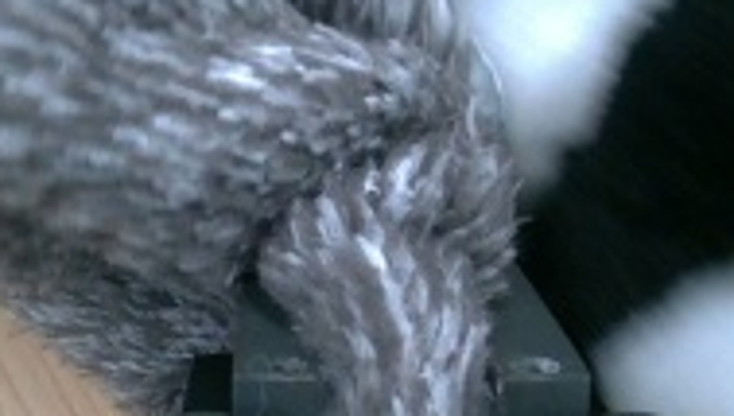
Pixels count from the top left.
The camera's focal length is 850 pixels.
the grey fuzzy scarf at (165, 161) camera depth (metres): 0.08
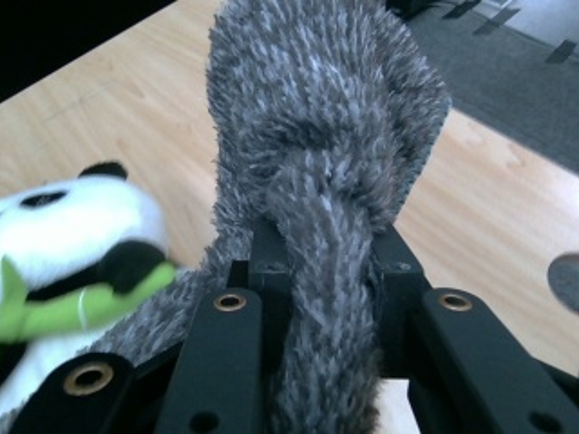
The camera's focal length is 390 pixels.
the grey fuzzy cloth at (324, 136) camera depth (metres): 0.09
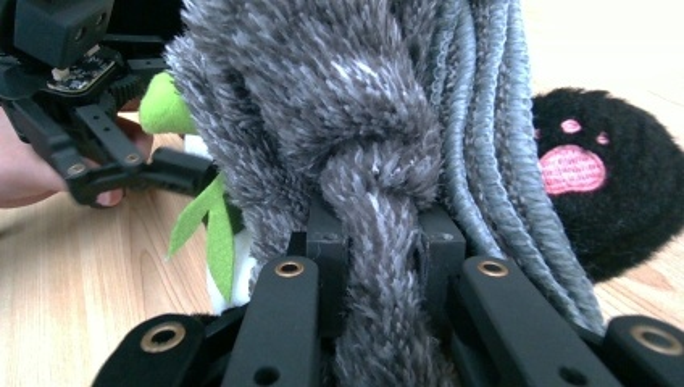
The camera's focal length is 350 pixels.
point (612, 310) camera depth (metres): 0.16
